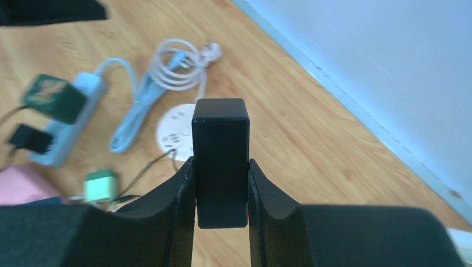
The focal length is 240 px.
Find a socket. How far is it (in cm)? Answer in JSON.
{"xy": [91, 84], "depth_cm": 42.7}
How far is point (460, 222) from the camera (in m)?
0.373
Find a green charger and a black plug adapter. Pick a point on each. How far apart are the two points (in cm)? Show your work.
Green charger: at (53, 97), depth ≈ 35.4 cm
Black plug adapter: at (30, 139), depth ≈ 35.0 cm
Offset in the image plane ≈ 7.0 cm
Depth offset = 35.4 - 35.0 = 0.4 cm
Distance = √(offset in the image plane² + depth offset²) = √(7.0² + 0.4²) = 7.0 cm
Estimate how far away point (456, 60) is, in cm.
28.0
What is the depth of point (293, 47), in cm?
49.7
